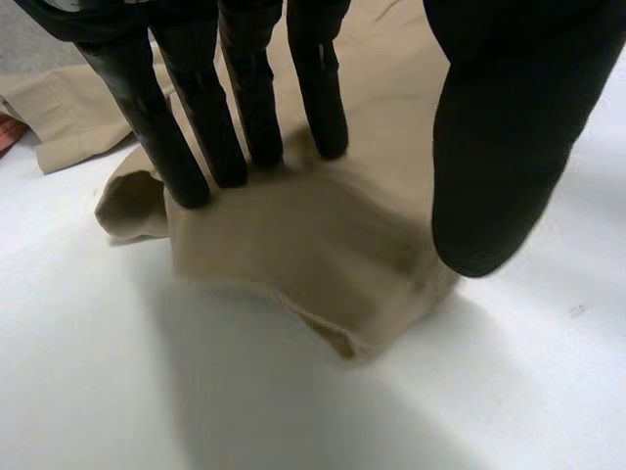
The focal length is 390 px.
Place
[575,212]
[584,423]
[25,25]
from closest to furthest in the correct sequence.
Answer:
[584,423]
[575,212]
[25,25]

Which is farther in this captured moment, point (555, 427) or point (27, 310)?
point (27, 310)

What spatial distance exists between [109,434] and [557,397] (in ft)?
0.842

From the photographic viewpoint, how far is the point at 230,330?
26.2cm

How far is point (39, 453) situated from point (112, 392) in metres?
0.048

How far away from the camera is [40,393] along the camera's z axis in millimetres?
251

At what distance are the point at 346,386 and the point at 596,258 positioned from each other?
187mm

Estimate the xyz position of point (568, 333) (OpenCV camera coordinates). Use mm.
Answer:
(151, 56, 226)

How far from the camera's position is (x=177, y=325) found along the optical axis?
0.888 feet

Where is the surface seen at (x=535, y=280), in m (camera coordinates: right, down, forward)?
(0.149, 0.028, 0.257)

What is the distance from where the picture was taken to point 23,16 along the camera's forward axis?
22.47 inches

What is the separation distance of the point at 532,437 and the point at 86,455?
0.247 metres

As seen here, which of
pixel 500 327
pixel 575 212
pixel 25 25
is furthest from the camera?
pixel 25 25

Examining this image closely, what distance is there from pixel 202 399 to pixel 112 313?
10.6cm

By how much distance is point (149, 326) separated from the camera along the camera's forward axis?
0.274 m

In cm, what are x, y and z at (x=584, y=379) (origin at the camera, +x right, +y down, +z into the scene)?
(14.8, 7.7, 20.8)

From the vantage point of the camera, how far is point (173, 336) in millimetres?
265

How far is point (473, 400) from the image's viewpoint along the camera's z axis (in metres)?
0.212

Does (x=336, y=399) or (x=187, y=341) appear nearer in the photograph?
(x=336, y=399)

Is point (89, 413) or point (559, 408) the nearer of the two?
point (559, 408)

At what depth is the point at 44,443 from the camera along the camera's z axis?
229 mm

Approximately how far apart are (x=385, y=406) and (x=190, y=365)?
126mm

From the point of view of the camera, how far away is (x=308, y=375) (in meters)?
0.233
